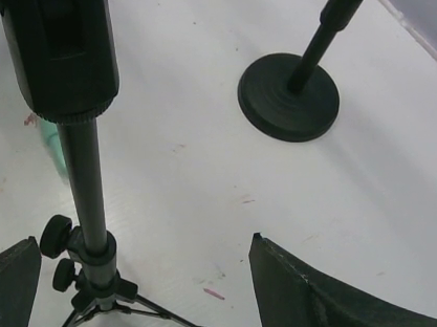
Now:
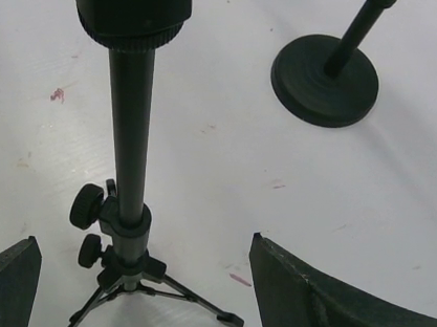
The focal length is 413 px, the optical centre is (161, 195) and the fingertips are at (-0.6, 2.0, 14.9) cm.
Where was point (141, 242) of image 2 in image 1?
[110, 267]
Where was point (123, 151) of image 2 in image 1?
[80, 194]
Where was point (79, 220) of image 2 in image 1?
[48, 250]
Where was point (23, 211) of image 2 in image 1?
out of view
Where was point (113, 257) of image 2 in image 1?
[86, 281]
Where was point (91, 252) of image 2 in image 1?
[65, 275]
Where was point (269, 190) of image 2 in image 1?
[239, 205]
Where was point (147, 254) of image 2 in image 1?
[118, 276]
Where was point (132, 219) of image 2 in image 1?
[97, 249]
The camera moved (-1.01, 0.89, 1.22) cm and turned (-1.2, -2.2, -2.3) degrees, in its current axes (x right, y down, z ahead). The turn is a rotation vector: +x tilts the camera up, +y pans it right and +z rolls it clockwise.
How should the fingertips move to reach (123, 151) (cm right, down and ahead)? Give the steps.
Match in image 1: (80, 194)
Lens distortion: small
With the camera's turn undone = (80, 194) rotated by (1.2, 2.2, 2.3) degrees = (97, 182)
Shift in y = 182 − 151 = 31 px
Pixels from centre = 182 − 195 = -13 px
Depth = (focal length × move down − pixels from centre × move ahead) ÷ shift = (413 × 0.89 − (-13) × 1.22) ÷ 31 = (367.57 − (-15.86)) ÷ 31 = 383.43 ÷ 31 = 12.4 cm
Right of the camera = (x − centre x) × depth ÷ focal length = (123 − 161) × 12.4 ÷ 413 = -1.1 cm
Down from the camera = (y − centre y) × depth ÷ focal length = (151 − 195) × 12.4 ÷ 413 = -1.3 cm
From the fingertips = (right, down, depth) − fingertips = (-1.1, -1.3, 12.4) − (-0.6, 2.0, 14.9) = (-0.5, -3.3, -2.5) cm
Between the fingers? no
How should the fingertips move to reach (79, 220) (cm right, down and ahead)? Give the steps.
Match in image 1: (48, 250)
Lens distortion: small
With the camera's turn undone = (48, 250) rotated by (1.2, 2.2, 2.3) degrees = (63, 237)
Shift in y = 237 − 220 = 17 px
Pixels from centre = 237 − 195 = 42 px
Depth = (focal length × move down − pixels from centre × move ahead) ÷ shift = (413 × 0.89 − 42 × 1.22) ÷ 17 = (367.57 − 51.24) ÷ 17 = 316.33 ÷ 17 = 18.6 cm
Right of the camera = (x − centre x) × depth ÷ focal length = (79 − 161) × 18.6 ÷ 413 = -3.7 cm
Down from the camera = (y − centre y) × depth ÷ focal length = (220 − 195) × 18.6 ÷ 413 = 1.1 cm
From the fingertips = (right, down, depth) − fingertips = (-3.7, 1.1, 18.6) − (-0.6, 2.0, 14.9) = (-3.1, -0.9, 3.7) cm
Between the fingers? no
